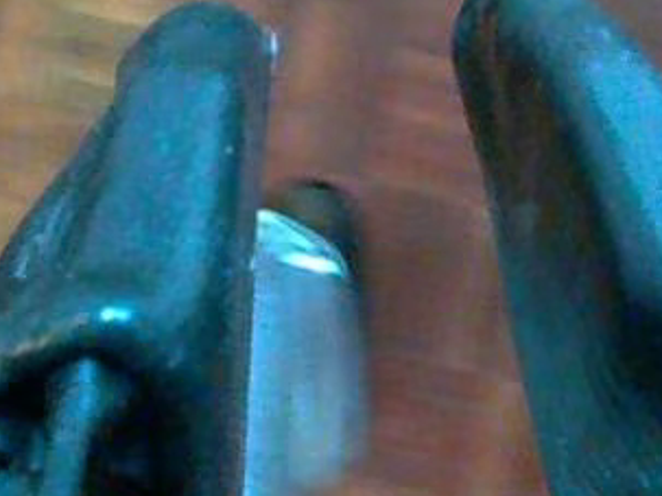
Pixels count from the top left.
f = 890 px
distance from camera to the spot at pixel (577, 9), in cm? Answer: Estimated at 7.8 cm.
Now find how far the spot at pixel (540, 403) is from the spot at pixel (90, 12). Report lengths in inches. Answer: About 26.1 in apart.
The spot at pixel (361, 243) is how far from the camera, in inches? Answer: Roughly 27.2 in.
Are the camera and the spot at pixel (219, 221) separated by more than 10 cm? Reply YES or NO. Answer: NO
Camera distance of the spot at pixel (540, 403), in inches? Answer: It's about 3.0 in away.
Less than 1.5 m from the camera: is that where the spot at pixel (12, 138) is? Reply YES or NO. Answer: YES
